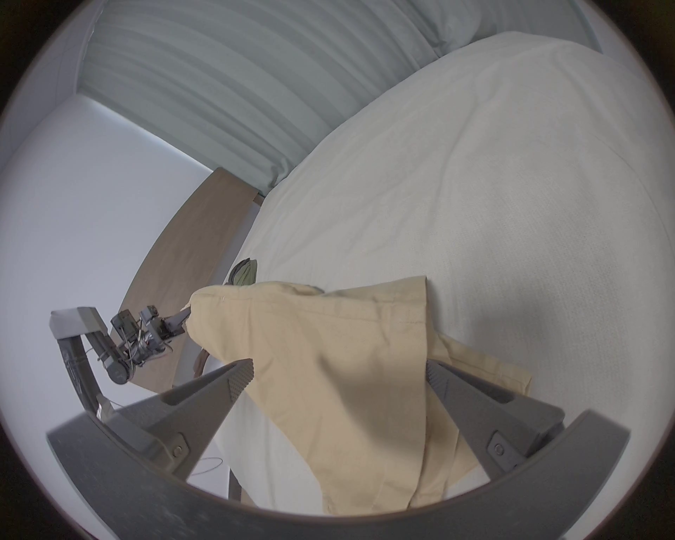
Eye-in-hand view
1. Camera distance of the point at (396, 195)?
(1) 13.6 inches
(2) 9.1 inches
(3) 20.3 inches
(4) 30.3 inches
(2)
2. Need depth of the point at (235, 145) from the camera.
(1) 83.0 inches
(2) 39.7 inches
(2)
3. Tell me if the point at (459, 319) is nearer to the camera than 10 inches.
(1) Yes
(2) No
(1)
